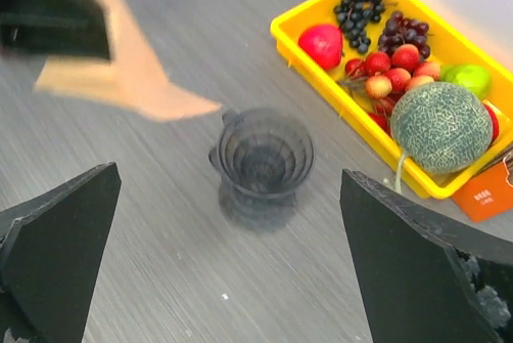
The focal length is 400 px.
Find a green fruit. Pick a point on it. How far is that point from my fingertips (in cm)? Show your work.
Where the fingertips would meet: pixel (227, 178), depth ≈ 14.9 cm
Green fruit: pixel (470, 76), depth ≈ 60.3 cm
Ahead = object depth − fingertip depth = 60.3 − 14.9 = 45.4 cm
Right of the fingertips ≈ 36.1 cm
Down from the fingertips ≈ -9.9 cm
Total distance = √(ahead² + right² + down²) = √(45.4² + 36.1² + (-9.9)²) = 58.8 cm
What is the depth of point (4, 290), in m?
0.08
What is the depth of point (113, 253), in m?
0.54
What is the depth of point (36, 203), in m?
0.11
